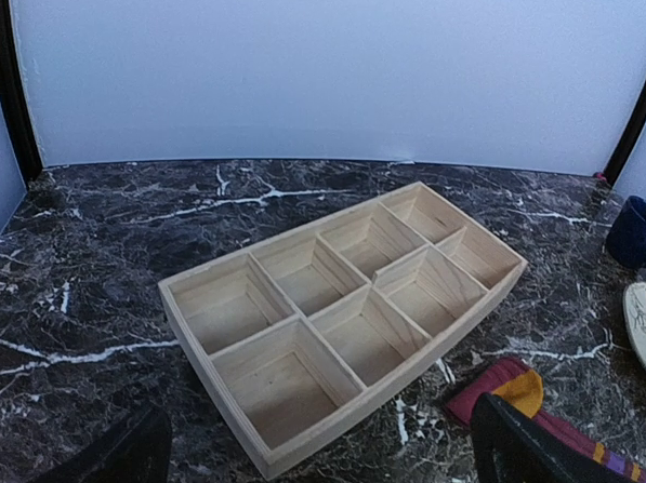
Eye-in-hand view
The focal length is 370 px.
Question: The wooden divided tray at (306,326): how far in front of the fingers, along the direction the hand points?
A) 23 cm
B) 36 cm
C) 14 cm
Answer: C

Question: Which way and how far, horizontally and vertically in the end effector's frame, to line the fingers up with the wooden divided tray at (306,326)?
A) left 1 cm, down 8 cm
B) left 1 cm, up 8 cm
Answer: A

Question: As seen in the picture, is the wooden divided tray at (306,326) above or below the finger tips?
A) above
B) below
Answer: A

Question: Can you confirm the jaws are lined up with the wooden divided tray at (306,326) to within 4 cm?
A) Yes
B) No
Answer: B

